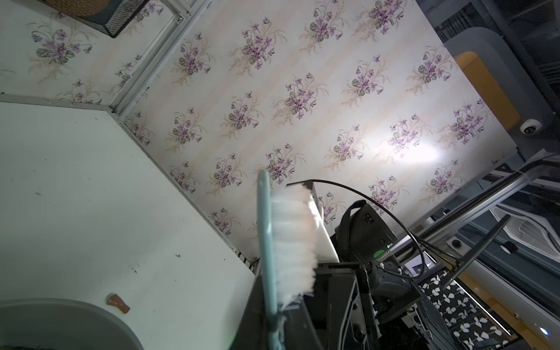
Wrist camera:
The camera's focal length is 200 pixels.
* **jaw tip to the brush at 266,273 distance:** 2.5 cm
